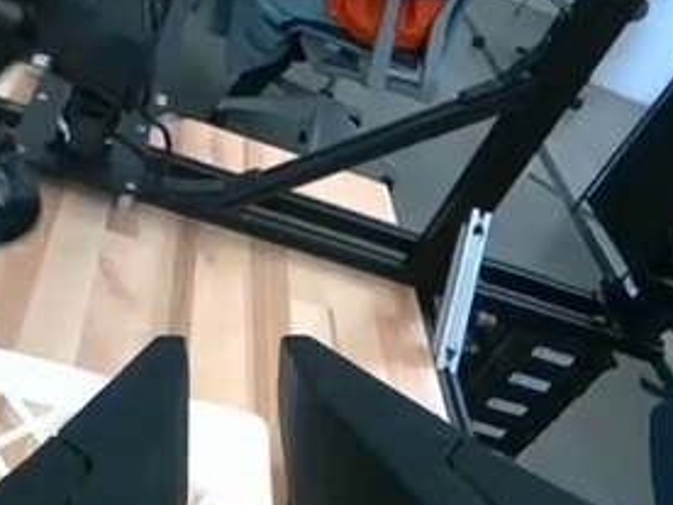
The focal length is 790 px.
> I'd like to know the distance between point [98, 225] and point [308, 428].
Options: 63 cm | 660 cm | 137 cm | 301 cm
63 cm
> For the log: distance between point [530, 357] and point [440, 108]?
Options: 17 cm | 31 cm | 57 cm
31 cm
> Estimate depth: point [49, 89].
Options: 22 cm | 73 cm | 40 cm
73 cm
